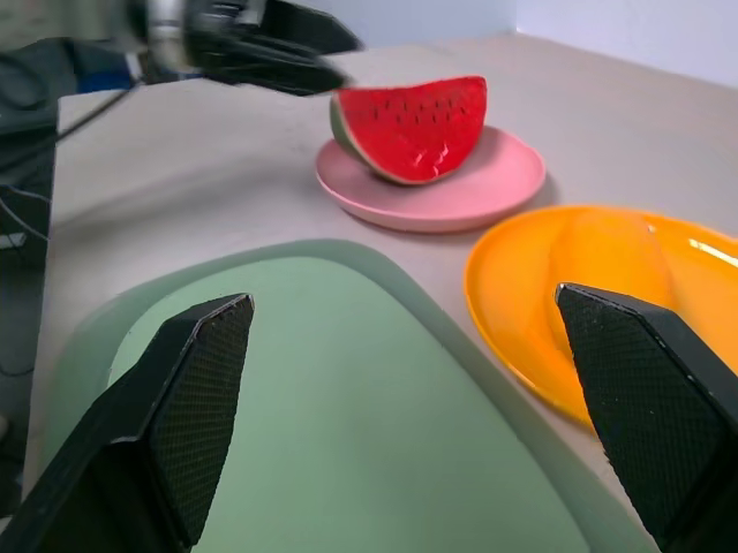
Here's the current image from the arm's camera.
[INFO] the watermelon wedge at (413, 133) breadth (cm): 7.6
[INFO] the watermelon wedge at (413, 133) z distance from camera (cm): 36.9
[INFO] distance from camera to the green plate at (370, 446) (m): 0.200
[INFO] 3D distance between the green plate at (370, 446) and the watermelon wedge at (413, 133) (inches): 10.1
